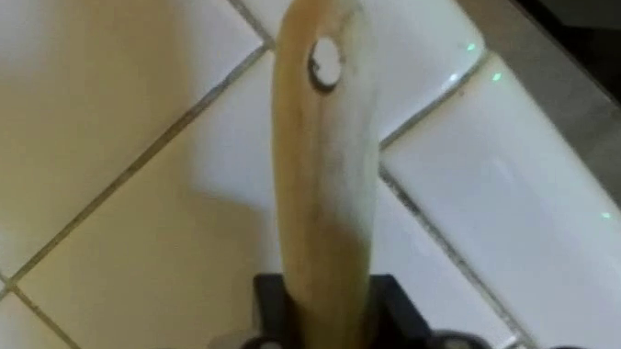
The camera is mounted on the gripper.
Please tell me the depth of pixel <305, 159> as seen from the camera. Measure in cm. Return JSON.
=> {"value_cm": 14.9}
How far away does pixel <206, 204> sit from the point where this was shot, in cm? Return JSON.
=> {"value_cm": 19.0}
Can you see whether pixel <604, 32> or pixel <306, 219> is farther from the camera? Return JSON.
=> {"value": "pixel <604, 32>"}
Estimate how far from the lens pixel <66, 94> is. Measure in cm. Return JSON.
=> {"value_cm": 18.2}
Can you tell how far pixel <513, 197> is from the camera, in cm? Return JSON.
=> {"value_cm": 19.3}
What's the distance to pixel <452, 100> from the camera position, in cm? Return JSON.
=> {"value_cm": 18.6}
